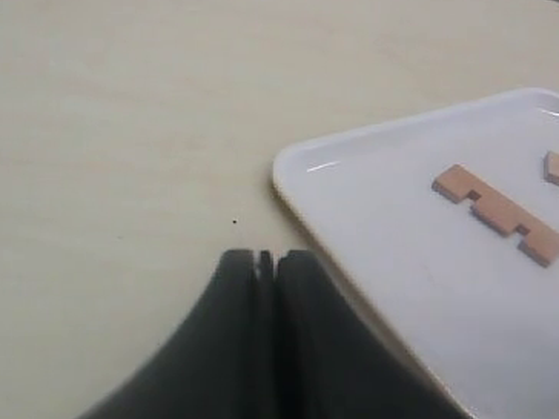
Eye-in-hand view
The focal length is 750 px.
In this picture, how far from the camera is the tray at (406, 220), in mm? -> 403 mm.
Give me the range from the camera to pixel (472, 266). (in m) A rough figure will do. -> 0.39 m.
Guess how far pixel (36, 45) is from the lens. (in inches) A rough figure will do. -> 18 in.
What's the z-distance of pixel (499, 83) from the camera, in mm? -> 545 mm.
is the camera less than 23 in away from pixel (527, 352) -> Yes.
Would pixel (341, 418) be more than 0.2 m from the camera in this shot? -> No.
